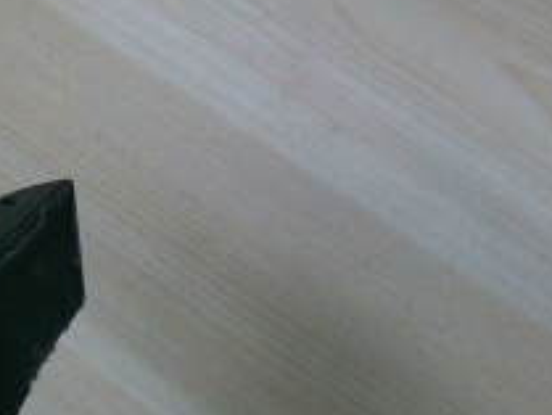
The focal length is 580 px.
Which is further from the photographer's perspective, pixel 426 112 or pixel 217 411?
pixel 426 112

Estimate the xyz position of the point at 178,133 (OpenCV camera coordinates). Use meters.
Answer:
(-0.031, -0.023, 0.180)

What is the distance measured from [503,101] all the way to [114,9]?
0.133m

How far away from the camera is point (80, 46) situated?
0.187m

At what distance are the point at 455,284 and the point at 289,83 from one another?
8.1 cm

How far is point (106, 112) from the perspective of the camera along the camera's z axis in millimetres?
181

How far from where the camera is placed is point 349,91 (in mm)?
185

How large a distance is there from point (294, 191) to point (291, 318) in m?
0.038

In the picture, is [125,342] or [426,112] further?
[426,112]

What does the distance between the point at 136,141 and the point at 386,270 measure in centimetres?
8.6

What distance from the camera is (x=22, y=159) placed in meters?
0.176

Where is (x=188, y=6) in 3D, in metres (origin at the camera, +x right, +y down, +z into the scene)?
(-0.030, -0.069, 0.192)

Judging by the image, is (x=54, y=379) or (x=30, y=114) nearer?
(x=54, y=379)

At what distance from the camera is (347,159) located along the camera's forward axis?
0.179 m

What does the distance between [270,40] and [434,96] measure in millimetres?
57

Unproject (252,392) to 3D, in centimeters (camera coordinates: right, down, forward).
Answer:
(-0.6, 5.0, 16.1)

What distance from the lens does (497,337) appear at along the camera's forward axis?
166 mm

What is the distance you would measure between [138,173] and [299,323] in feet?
0.217

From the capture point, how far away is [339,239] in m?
0.172

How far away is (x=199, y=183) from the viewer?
176 mm

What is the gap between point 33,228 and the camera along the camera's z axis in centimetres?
8.1
